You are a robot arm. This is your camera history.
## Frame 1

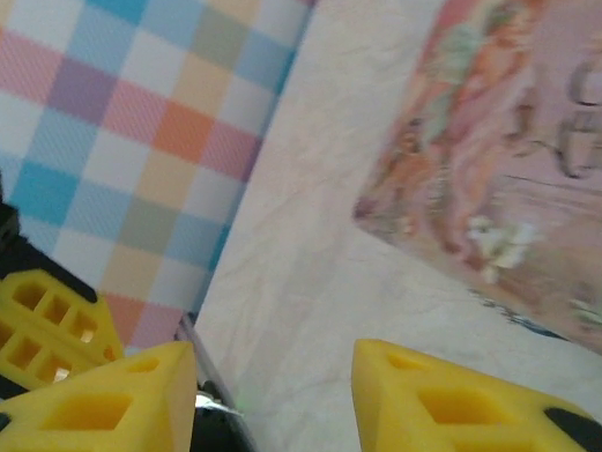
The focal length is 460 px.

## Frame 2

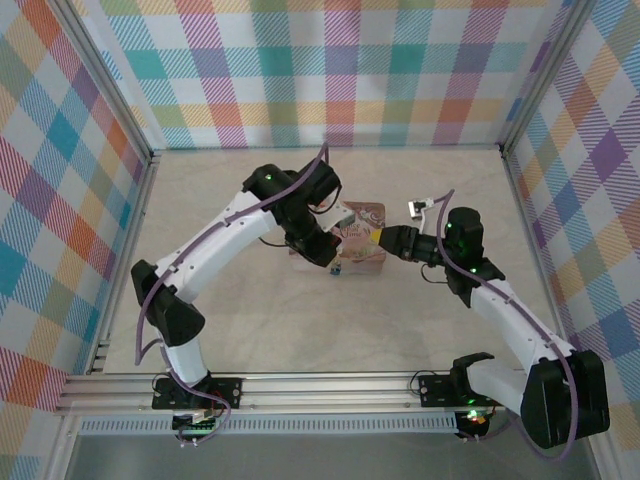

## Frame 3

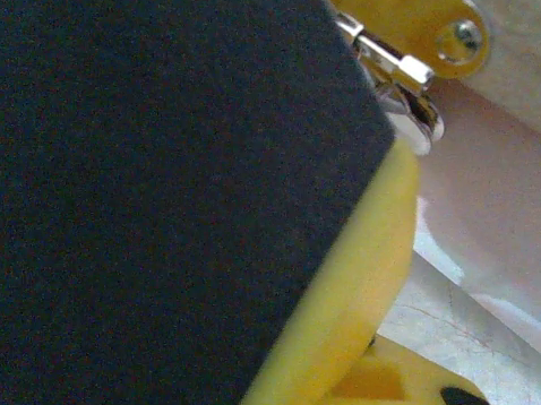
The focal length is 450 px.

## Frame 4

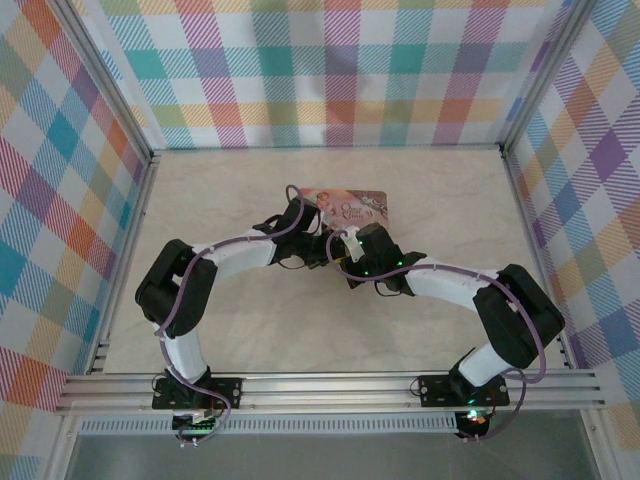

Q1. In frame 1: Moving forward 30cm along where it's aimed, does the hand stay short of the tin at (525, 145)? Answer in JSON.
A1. {"value": false}

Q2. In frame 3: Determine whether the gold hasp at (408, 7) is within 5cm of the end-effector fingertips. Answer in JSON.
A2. {"value": false}

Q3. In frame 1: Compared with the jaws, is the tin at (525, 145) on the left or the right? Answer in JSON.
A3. {"value": "right"}

